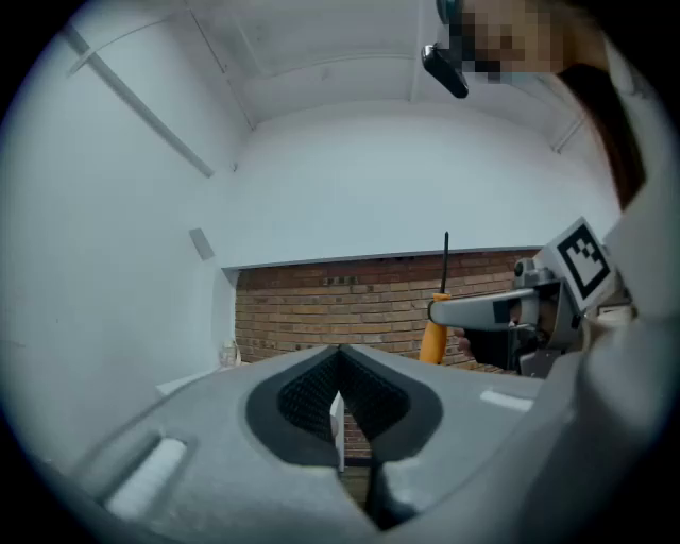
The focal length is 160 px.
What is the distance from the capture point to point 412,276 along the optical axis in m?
0.932

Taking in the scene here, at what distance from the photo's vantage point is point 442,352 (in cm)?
15.4

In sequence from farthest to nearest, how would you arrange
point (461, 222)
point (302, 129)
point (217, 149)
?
point (302, 129) > point (217, 149) > point (461, 222)

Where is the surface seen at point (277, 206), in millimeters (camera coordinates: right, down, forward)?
(-415, -427, 998)

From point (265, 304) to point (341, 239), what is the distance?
681 mm

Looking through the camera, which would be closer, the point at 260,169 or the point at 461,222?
the point at 461,222

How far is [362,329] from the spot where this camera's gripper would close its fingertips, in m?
0.860

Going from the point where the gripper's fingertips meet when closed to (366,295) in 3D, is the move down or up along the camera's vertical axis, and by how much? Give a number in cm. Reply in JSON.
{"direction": "down", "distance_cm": 10.3}

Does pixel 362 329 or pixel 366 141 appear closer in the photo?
pixel 362 329

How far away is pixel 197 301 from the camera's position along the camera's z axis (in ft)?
2.878

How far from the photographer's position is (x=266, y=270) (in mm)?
1088

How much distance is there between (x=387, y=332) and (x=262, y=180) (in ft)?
4.567

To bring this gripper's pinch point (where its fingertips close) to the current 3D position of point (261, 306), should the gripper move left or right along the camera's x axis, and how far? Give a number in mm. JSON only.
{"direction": "left", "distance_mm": 546}

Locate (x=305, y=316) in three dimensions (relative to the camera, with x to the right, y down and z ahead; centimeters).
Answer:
(-21.5, 29.1, 97.5)

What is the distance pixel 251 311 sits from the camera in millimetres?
1037

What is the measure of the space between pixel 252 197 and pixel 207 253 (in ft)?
1.713

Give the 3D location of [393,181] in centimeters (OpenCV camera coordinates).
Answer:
(34.2, -56.5, 91.3)

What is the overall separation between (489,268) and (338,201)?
110.7 cm

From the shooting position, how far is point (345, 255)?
0.859 m

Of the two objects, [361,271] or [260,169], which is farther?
[260,169]

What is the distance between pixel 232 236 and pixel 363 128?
1.350m

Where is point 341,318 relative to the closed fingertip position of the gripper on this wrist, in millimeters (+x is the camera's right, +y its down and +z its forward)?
(4, 237, 830)

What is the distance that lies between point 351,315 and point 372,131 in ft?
4.628

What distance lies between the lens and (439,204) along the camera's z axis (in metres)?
0.839

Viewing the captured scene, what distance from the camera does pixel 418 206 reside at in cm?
85.5

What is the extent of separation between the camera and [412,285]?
0.921 meters

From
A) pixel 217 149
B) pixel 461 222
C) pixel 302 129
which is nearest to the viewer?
pixel 461 222
